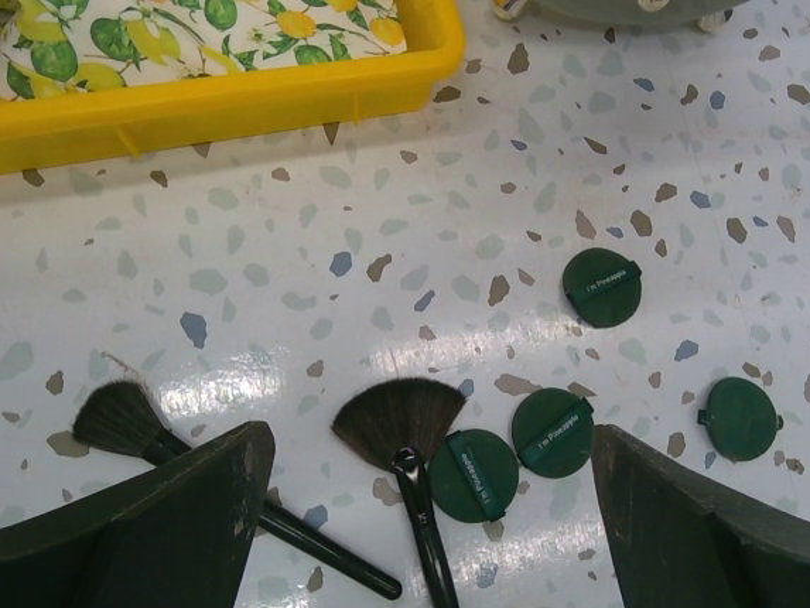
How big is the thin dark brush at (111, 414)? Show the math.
Physical span ≈ 3.8 cm
Edges: (89, 396), (147, 444)
Span in pixels = √((147 - 89)² + (444 - 396)²) = 75 px
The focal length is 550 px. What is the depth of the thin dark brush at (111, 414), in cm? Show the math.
Distance from the camera = focal length × physical span / span in pixels = 550 × 3.8 / 75 = 27.9 cm
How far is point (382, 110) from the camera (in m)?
0.338
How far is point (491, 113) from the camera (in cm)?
36.1
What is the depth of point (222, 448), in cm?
11.7
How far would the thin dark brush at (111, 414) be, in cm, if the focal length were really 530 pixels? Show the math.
Distance from the camera = focal length × physical span / span in pixels = 530 × 3.8 / 75 = 26.9 cm
